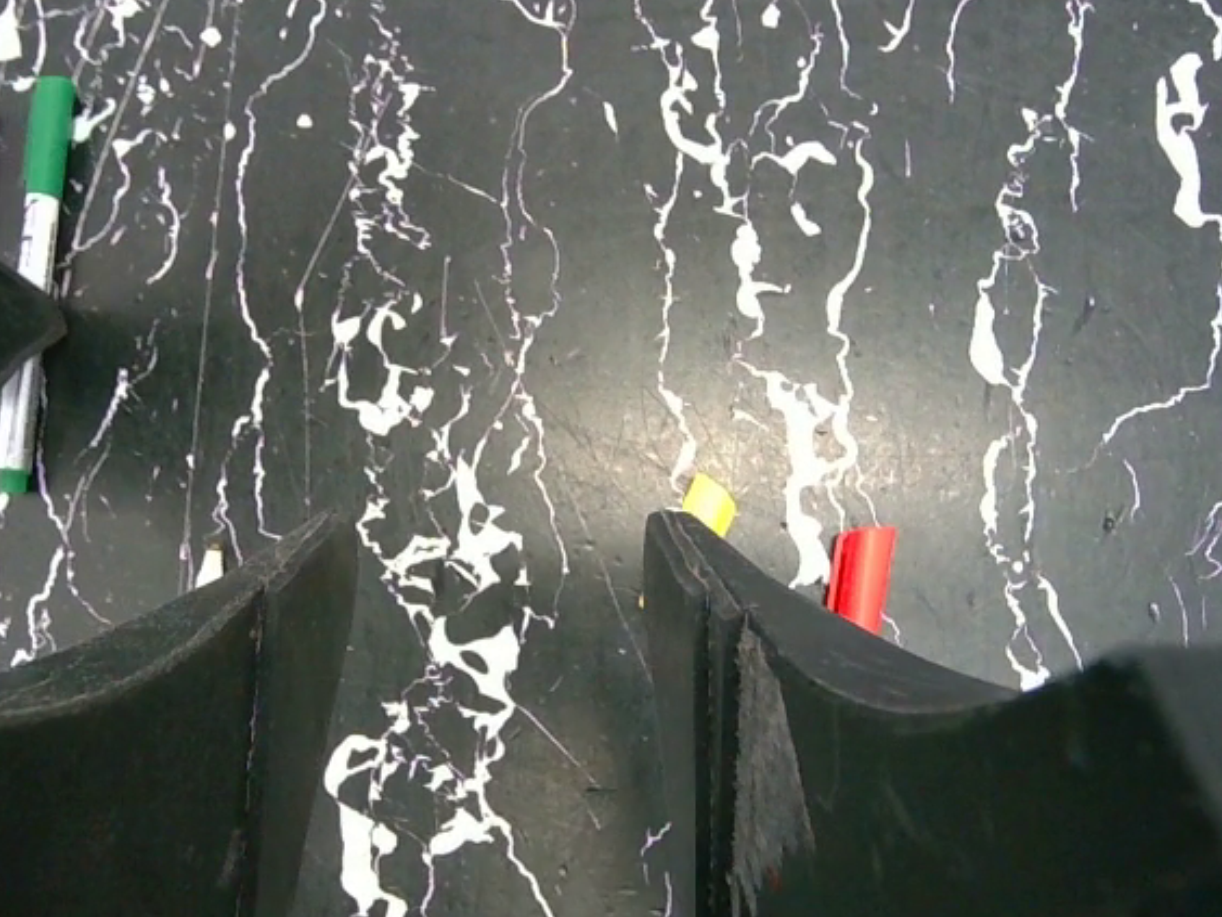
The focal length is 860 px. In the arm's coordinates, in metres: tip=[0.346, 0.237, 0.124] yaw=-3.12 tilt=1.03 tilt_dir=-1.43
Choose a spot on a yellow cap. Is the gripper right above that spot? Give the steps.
Yellow cap: pixel (709, 499)
Going straight down, the gripper lands at: (574, 537)
Gap right in the image ≈ 0.040 m
Gap up in the image ≈ 0.010 m
Image right, in the arm's axes = (cos(yaw), sin(yaw)) = (cos(-3.12), sin(-3.12)) = (-1.000, -0.022)
Image up, in the arm's axes = (-sin(yaw), cos(yaw)) = (0.022, -1.000)
Move = gap right × image right + gap up × image up = 0.040 × (-1.000, -0.022) + 0.010 × (0.022, -1.000) = (-0.040, -0.011) m
New position = tip + move = (0.346, 0.237) + (-0.040, -0.011) = (0.306, 0.226) m
Distance to move = √((-0.040)² + (-0.011)²) = 0.041 m
Lined up (within 0.02 m)? 0.041 ≥ 0.02, so no
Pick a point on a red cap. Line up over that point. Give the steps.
Red cap: pixel (863, 551)
Going straight down, the gripper lands at: (574, 537)
Gap right in the image ≈ 0.082 m
Gap up in the image ≈ -0.005 m
Image right, in the arm's axes = (cos(yaw), sin(yaw)) = (cos(-3.12), sin(-3.12)) = (-1.000, -0.022)
Image up, in the arm's axes = (-sin(yaw), cos(yaw)) = (0.022, -1.000)
Move = gap right × image right + gap up × image up = 0.082 × (-1.000, -0.022) + (-0.005) × (0.022, -1.000) = (-0.082, 0.003) m
New position = tip + move = (0.346, 0.237) + (-0.082, 0.003) = (0.264, 0.240) m
Distance to move = √((-0.082)² + 0.003²) = 0.082 m
Lined up before moving (within 0.02 m)? 0.082 ≥ 0.02, so no
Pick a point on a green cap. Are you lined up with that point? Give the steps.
Green cap: pixel (55, 96)
Going straight down, the gripper lands at: (574, 537)
Gap right in the image ≈ -0.176 m
Gap up in the image ≈ 0.148 m
Image right, in the arm's axes = (cos(yaw), sin(yaw)) = (cos(-3.12), sin(-3.12)) = (-1.000, -0.022)
Image up, in the arm's axes = (-sin(yaw), cos(yaw)) = (0.022, -1.000)
Move = gap right × image right + gap up × image up = -0.176 × (-1.000, -0.022) + 0.148 × (0.022, -1.000) = (0.179, -0.144) m
New position = tip + move = (0.346, 0.237) + (0.179, -0.144) = (0.525, 0.093) m
Distance to move = √(0.179² + (-0.144)²) = 0.230 m
Lined up (within 0.02 m)? 0.230 ≥ 0.02, so no
